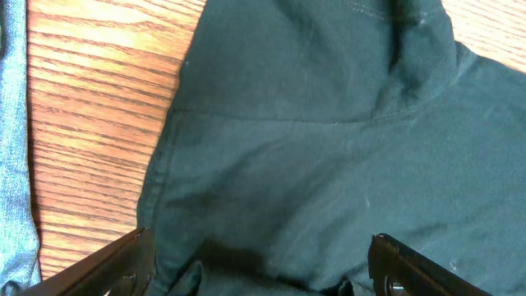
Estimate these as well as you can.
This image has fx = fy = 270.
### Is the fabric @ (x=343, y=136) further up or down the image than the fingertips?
up

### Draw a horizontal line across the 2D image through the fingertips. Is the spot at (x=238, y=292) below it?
yes

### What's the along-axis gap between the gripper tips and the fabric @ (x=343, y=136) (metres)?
0.087

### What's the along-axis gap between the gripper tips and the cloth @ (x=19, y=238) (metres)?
0.040

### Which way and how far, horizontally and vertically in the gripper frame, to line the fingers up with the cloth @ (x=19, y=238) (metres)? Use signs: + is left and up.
0.136, -0.039

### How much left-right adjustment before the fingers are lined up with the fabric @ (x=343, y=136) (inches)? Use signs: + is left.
-2.0

